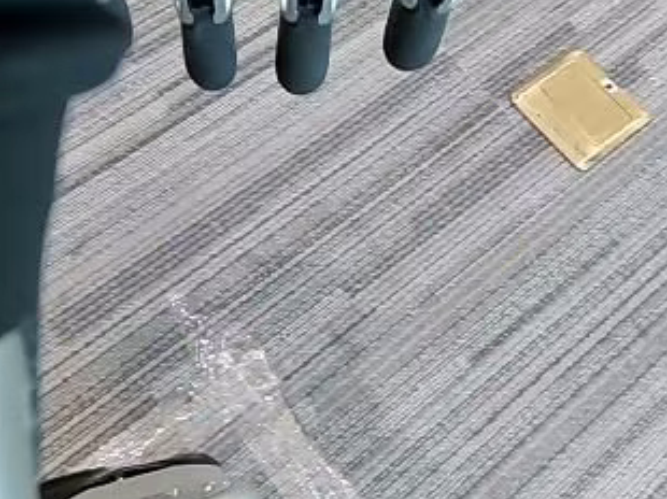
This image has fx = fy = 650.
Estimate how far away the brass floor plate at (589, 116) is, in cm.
76.4
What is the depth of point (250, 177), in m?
0.723
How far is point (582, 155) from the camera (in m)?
0.754
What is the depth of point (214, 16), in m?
0.167
